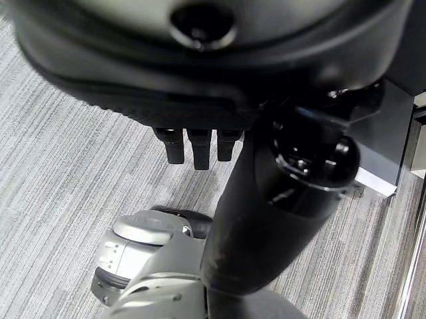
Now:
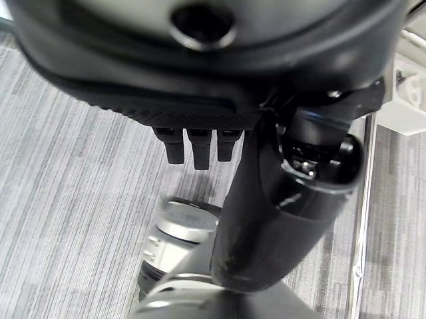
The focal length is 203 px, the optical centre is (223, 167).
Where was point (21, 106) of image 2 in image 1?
[86, 116]
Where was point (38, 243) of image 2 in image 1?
[78, 250]
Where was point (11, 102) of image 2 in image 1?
[78, 110]
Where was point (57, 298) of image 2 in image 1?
[84, 307]
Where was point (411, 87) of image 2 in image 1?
out of view
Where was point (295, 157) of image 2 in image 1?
on the gripper
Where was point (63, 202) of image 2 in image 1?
[107, 213]
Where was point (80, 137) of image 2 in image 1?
[134, 153]
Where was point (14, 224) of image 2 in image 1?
[59, 227]
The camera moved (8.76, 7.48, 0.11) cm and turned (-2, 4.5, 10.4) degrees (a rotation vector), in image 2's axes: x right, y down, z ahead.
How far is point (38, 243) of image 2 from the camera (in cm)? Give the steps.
In image 1: (78, 250)
Lens distortion: small
Corrected for the turn = (78, 250) rotated by (2, -4.5, -10.4) degrees = (73, 274)
Disparity in x = 73 - 38 = 35 px
Pixels from centre = 73 - 223 = -150 px
Depth = (focal length * move right - pixels from centre * move ahead) / disparity = (203 * 8.76 - (-150) * 0.11) / 35 = (1778.28 - (-16.5)) / 35 = 1794.78 / 35 = 51.3 cm
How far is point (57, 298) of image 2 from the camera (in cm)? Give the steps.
In image 1: (84, 307)
Lens distortion: small
Corrected for the turn = (84, 307) rotated by (2, -4.5, -10.4) degrees = (92, 328)
Disparity in x = 92 - 57 = 35 px
Pixels from centre = 92 - 223 = -131 px
Depth = (focal length * move right - pixels from centre * move ahead) / disparity = (203 * 8.76 - (-131) * 0.11) / 35 = (1778.28 - (-14.41)) / 35 = 1792.69 / 35 = 51.2 cm
